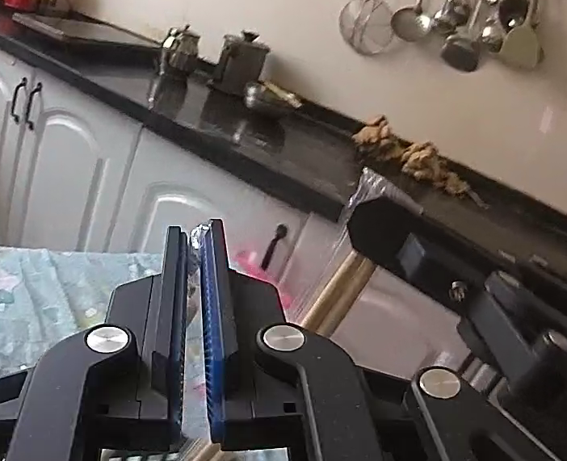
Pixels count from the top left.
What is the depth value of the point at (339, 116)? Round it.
53 in.
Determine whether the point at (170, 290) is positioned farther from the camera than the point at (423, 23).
No.
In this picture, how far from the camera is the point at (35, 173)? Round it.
45 in.
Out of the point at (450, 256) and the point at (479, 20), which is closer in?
The point at (450, 256).
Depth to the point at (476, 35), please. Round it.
44 in.
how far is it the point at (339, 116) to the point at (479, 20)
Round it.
18 in.
